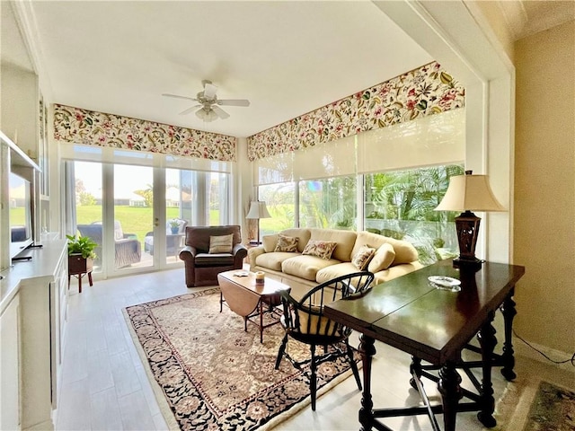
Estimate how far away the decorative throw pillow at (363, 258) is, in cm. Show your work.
Edges: (369, 246), (356, 268)
Physical size ≈ 29.7 cm
Apparent size = √((369 - 356)² + (268 - 246)²) = 26 px
Focal length ≈ 270 px
Depth = focal length · physical size / apparent size = 270 · 29.7 / 26 = 308.4 cm
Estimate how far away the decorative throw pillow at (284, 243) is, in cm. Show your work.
Edges: (276, 243), (297, 243)
Physical size ≈ 34.0 cm
Apparent size = 297 - 276 = 21 px
Depth = focal length · physical size / apparent size = 270 · 34.0 / 21 = 437.1 cm
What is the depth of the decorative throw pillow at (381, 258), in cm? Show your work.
Edges: (390, 243), (373, 274)
Physical size ≈ 35.9 cm
Apparent size = √((390 - 373)² + (274 - 243)²) = 35 px
Depth = focal length · physical size / apparent size = 270 · 35.9 / 35 = 276.9 cm
